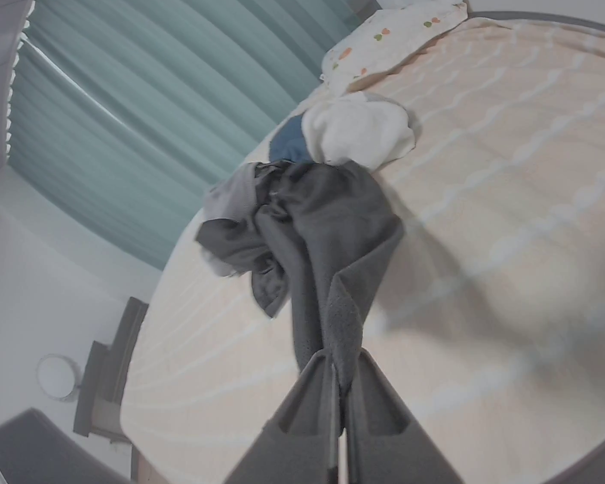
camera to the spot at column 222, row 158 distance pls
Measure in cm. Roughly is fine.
I'd say 163 cm.

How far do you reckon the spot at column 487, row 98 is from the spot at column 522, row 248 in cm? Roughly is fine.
Around 22 cm.

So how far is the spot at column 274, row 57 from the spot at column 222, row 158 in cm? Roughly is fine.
~82 cm

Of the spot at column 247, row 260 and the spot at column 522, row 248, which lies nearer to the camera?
The spot at column 522, row 248, I think.

